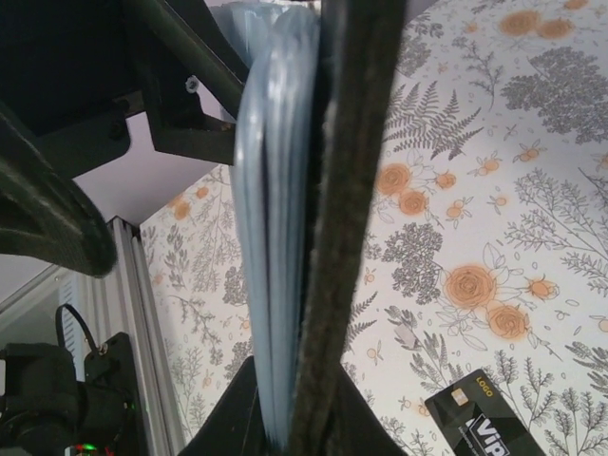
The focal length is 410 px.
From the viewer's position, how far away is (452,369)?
0.34 m

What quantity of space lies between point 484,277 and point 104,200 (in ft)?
1.75

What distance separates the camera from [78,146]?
5.44 inches

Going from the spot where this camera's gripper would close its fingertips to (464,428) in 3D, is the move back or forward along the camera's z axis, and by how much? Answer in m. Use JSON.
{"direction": "forward", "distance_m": 0.218}

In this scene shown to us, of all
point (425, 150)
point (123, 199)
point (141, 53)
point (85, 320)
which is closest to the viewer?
point (141, 53)

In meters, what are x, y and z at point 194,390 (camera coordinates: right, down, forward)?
(-0.119, 0.176, 0.432)

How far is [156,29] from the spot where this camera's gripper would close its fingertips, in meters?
0.10

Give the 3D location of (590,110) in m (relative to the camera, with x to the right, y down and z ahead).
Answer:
(0.268, -0.110, 0.390)

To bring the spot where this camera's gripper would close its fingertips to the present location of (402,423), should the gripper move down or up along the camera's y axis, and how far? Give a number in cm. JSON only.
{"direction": "down", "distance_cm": 12.4}

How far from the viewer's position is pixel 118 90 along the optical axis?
0.14 meters

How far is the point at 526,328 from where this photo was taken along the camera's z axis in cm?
32.8

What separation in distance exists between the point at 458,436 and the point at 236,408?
306 millimetres

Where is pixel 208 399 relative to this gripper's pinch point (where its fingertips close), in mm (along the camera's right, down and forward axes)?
(-98, 144, 325)

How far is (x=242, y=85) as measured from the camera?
10.6 cm

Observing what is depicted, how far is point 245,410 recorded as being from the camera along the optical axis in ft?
0.22

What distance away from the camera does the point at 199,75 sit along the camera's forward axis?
11.1 centimetres

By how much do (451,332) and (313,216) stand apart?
33.3cm

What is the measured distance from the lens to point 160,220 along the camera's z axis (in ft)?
1.95

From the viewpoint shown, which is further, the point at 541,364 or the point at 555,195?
the point at 555,195

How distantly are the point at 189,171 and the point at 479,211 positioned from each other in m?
0.43

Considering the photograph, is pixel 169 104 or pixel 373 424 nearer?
pixel 373 424

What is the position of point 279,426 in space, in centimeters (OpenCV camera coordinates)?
(-0.4, 3.3, 6.6)

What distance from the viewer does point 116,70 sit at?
0.457 feet

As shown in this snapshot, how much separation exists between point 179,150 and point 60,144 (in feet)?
0.13

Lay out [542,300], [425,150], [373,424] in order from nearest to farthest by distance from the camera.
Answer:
1. [373,424]
2. [542,300]
3. [425,150]

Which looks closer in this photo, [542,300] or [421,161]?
[542,300]

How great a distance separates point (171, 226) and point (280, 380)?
0.55m
